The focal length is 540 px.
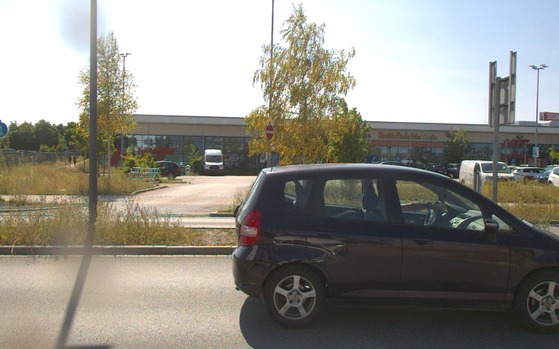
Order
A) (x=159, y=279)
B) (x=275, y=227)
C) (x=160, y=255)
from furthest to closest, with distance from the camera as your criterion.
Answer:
1. (x=160, y=255)
2. (x=159, y=279)
3. (x=275, y=227)

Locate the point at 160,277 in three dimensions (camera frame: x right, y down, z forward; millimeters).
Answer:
(-1546, 1277, 6978)

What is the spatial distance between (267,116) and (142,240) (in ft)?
48.7

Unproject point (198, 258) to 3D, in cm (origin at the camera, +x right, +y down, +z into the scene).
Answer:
(-77, 77, 512)

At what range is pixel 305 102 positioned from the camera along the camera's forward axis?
22511 mm

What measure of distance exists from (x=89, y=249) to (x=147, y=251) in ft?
2.98

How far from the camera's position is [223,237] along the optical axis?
5044mm

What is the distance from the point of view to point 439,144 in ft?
236

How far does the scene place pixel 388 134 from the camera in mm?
71022

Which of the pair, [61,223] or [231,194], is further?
[61,223]

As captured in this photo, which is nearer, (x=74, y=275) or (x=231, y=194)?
(x=231, y=194)

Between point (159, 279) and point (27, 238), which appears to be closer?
point (159, 279)

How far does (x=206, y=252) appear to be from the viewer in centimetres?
512

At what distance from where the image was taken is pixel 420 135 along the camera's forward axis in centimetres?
7145

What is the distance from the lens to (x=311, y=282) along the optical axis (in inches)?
199

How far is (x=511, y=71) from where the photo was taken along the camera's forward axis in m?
16.0

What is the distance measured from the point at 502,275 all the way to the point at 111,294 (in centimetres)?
429

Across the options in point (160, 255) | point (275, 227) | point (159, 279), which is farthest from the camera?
point (160, 255)

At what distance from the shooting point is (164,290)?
6.45 metres

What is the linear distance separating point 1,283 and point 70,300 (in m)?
1.40

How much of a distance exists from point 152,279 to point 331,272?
2.85 metres

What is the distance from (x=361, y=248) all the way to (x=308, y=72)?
18.7m

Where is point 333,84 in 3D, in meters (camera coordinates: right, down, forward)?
(2.44, -3.90, 24.41)
